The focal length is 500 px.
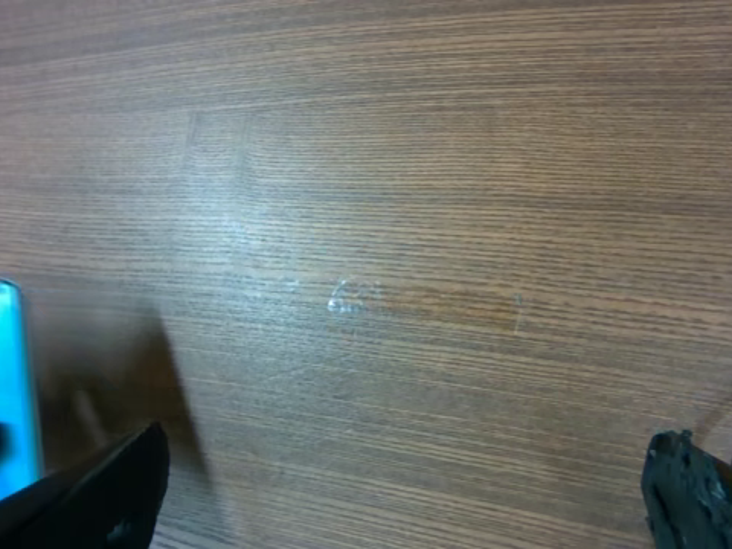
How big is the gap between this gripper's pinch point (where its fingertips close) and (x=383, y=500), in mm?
146

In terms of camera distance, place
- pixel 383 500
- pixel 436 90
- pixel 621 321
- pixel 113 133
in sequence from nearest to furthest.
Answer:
pixel 621 321, pixel 383 500, pixel 436 90, pixel 113 133

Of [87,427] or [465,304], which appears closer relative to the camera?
[465,304]

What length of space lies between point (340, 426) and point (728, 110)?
8.82 inches

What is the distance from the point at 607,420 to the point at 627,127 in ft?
0.425

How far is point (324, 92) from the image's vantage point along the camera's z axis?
0.267 meters

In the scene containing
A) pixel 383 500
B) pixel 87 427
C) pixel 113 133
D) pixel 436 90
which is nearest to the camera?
pixel 383 500

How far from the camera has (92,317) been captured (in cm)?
29.1

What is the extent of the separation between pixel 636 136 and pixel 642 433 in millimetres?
129

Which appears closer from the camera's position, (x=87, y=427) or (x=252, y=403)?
(x=252, y=403)

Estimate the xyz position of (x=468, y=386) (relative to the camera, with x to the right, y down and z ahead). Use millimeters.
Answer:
(46, 50, 219)

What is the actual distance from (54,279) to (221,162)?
125 millimetres

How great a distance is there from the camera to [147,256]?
0.286 metres

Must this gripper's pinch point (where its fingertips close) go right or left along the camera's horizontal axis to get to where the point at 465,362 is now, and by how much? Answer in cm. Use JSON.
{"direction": "right", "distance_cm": 3.8}

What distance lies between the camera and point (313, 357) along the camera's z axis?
0.245m

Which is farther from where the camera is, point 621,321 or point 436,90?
point 436,90

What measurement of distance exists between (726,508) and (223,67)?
302 millimetres

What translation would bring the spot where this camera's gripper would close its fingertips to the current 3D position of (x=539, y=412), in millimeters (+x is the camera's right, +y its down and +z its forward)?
(67, 25, 113)

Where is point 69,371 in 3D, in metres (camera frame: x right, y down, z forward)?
(-0.166, 0.054, 0.291)

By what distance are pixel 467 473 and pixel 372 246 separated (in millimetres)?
113

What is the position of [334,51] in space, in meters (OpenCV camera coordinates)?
(-0.016, -0.121, 0.269)

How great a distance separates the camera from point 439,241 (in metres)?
0.233

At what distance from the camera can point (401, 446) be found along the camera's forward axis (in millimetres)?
225

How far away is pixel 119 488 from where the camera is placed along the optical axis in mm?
83

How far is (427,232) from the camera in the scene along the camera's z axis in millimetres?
236

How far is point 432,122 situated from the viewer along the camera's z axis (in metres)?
0.244

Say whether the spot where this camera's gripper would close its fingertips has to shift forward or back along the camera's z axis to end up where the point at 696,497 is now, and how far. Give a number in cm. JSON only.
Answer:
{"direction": "back", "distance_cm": 2.1}
